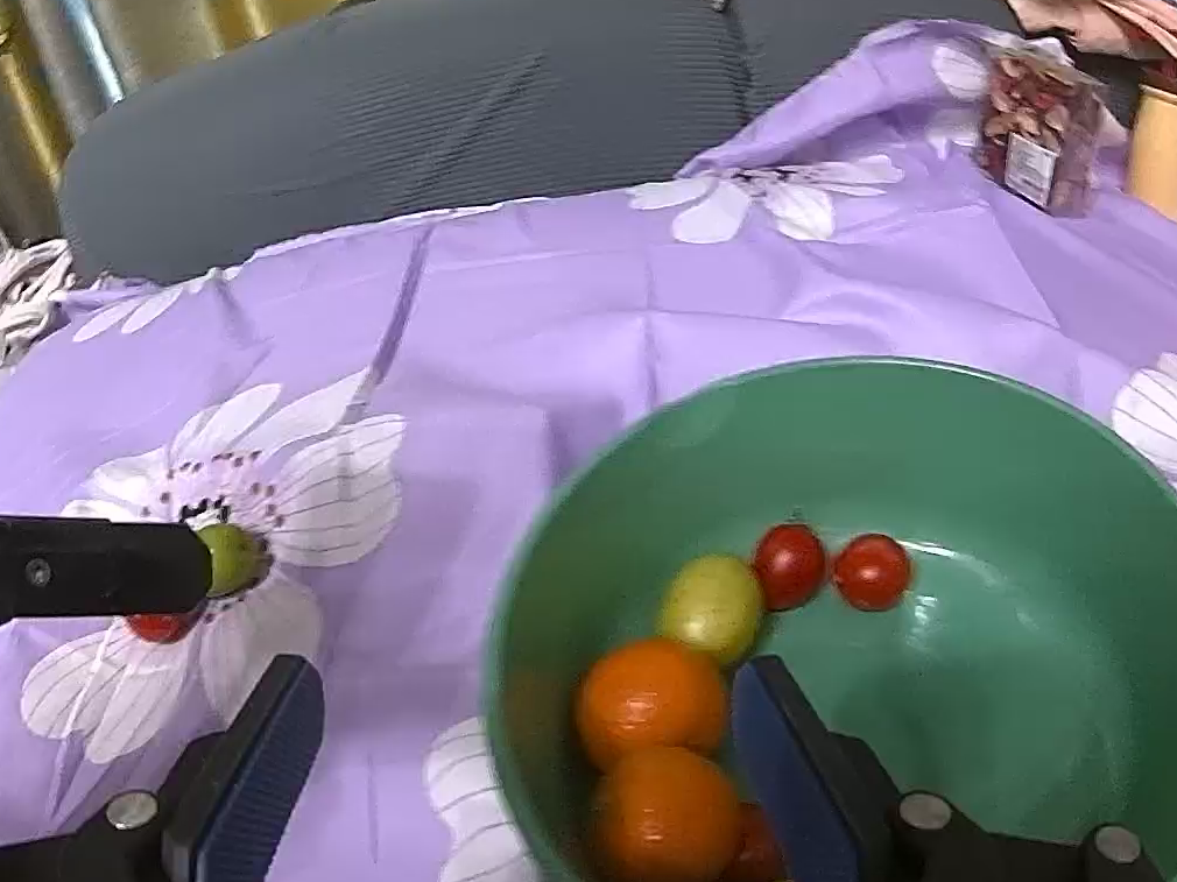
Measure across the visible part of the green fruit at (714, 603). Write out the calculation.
True span ≈ 3.3 cm
Edge pixels: (671, 581), (759, 626)
Apparent span = √((759 − 671)² + (626 − 581)²) = 99 px
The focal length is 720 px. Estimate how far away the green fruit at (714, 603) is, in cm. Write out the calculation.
Depth = focal length × true span / apparent span = 720 × 3.3 / 99 = 24.0 cm
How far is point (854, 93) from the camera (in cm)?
48.9
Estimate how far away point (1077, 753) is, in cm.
16.8
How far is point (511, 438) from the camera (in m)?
0.313
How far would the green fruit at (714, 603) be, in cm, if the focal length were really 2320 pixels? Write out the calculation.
Depth = focal length × true span / apparent span = 2320 × 3.3 / 99 = 77.3 cm
